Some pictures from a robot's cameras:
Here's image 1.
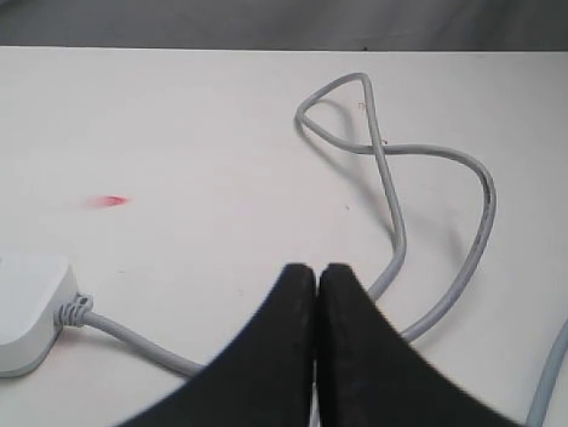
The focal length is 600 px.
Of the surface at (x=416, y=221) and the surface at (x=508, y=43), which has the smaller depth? surface at (x=416, y=221)
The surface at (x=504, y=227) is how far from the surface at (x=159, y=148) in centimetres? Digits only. 28.0
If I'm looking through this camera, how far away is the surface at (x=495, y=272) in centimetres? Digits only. 38.2
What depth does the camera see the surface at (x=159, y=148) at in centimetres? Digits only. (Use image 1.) 50.2
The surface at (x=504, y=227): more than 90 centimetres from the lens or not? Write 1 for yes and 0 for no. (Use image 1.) 0
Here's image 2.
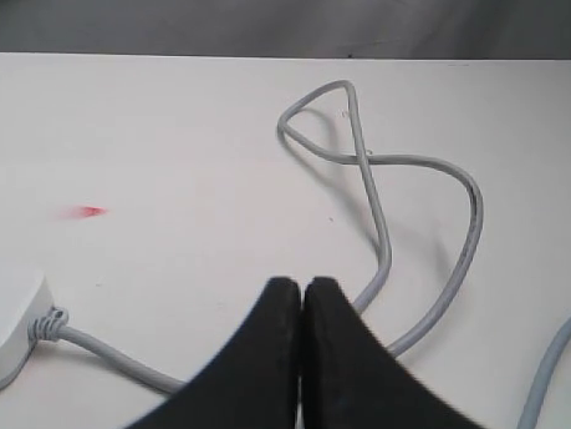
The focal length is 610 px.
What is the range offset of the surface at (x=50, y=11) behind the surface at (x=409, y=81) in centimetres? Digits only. 29.4
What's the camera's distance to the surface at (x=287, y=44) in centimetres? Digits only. 94.4
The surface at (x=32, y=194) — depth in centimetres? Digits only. 45.9
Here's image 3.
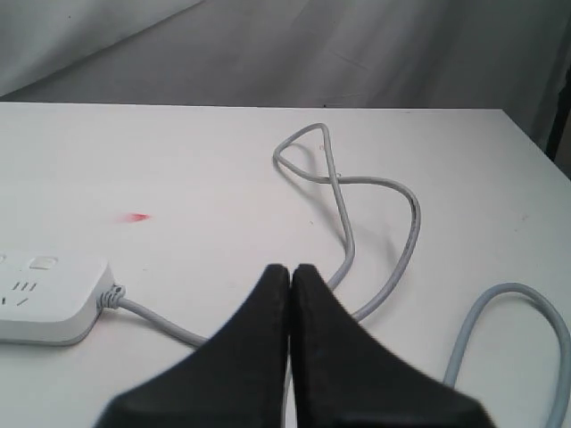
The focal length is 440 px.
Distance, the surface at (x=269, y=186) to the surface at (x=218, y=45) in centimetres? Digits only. 51.3
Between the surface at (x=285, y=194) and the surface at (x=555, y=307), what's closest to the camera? surface at (x=555, y=307)
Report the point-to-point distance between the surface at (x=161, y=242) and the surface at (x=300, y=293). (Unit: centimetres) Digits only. 33.6
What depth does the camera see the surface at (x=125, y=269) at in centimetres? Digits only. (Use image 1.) 39.1
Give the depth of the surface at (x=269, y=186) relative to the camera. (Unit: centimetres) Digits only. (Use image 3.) 48.9
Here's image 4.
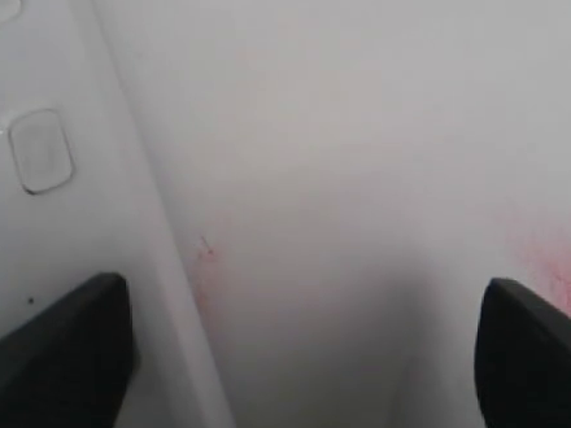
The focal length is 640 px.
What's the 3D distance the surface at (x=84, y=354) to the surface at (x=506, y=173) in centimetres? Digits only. 10.0
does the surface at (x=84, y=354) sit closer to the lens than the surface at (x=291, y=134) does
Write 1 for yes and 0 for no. 1
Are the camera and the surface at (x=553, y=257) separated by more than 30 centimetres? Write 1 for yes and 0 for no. 0
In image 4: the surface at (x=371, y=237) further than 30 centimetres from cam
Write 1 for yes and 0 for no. 0
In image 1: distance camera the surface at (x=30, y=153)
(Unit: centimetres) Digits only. 49.9
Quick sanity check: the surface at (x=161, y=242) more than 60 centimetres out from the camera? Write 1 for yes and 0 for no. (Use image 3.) 0
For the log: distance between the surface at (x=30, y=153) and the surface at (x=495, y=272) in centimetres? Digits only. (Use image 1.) 37.2
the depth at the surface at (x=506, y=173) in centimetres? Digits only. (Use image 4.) 14.8
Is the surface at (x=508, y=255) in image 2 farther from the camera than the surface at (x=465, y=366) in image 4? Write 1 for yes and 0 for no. 1
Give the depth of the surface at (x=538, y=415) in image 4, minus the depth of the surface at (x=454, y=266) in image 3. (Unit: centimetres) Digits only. -29.1
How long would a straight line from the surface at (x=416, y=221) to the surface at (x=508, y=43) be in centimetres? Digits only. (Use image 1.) 63.1
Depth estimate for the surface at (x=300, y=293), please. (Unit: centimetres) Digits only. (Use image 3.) 9.7
